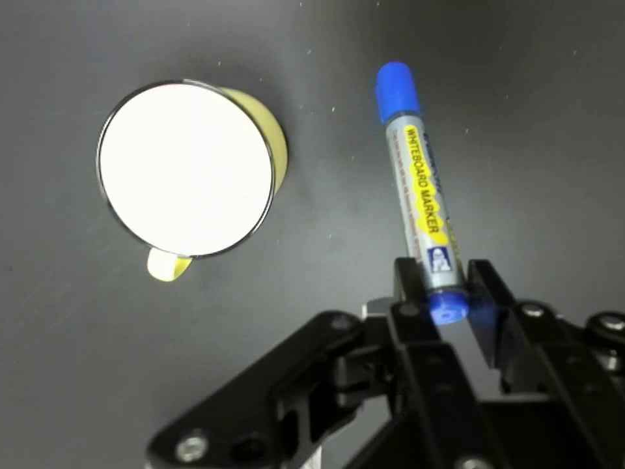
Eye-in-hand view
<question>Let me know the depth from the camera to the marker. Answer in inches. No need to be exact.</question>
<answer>7 in</answer>
